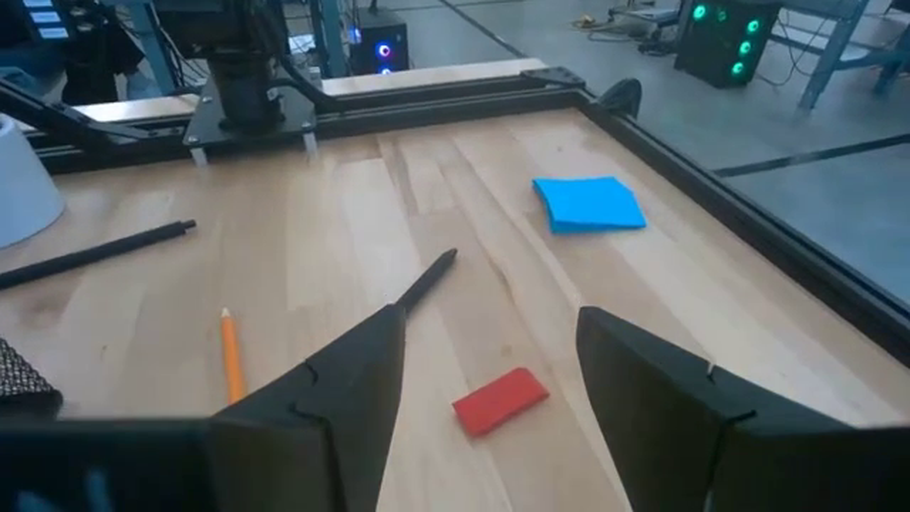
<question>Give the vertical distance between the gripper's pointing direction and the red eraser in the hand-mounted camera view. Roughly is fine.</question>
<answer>down: 10 cm</answer>
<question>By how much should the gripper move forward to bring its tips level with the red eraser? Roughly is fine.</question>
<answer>approx. 10 cm</answer>
